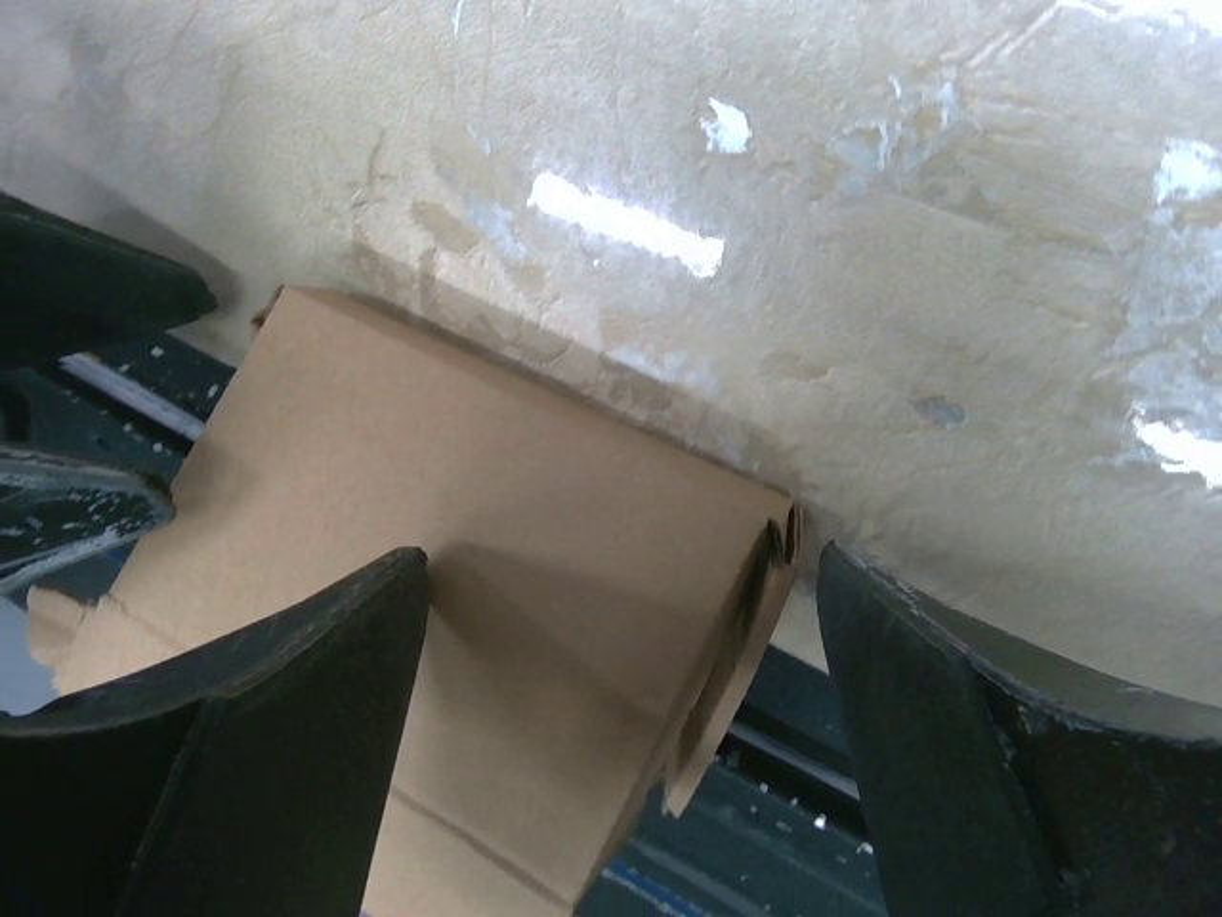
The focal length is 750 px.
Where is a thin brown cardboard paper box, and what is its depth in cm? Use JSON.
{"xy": [613, 572], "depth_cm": 14.8}
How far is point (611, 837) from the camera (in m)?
0.14
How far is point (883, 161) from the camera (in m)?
0.14
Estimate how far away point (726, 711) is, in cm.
16.4
